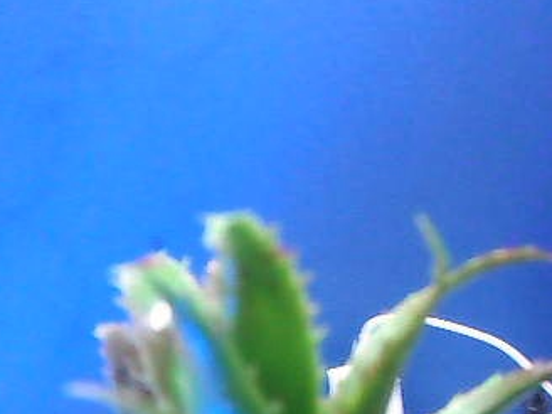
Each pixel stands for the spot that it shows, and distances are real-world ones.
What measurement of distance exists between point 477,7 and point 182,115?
205 mm

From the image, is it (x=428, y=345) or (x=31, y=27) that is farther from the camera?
(x=428, y=345)

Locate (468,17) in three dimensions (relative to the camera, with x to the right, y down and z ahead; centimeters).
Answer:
(12.7, -12.6, 50.4)

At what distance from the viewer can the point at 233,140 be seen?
0.48m

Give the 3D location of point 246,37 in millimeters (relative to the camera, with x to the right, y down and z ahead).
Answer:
(-17, -102, 480)

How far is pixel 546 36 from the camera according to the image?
0.51 meters

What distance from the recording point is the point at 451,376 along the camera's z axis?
0.52m

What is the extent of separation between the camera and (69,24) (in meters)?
0.46

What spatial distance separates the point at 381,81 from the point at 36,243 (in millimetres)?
231

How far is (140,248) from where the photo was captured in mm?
478

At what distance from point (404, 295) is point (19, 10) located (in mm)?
285

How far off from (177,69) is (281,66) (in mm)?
62

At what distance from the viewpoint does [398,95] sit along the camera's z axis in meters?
0.50

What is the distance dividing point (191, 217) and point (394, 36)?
17.4cm

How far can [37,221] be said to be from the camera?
18.43 inches

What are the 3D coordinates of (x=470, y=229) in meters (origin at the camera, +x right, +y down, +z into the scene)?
(0.133, 0.015, 0.515)

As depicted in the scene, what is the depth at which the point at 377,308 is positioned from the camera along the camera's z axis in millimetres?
506

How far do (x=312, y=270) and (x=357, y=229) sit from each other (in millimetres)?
40

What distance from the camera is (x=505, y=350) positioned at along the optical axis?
52.4cm
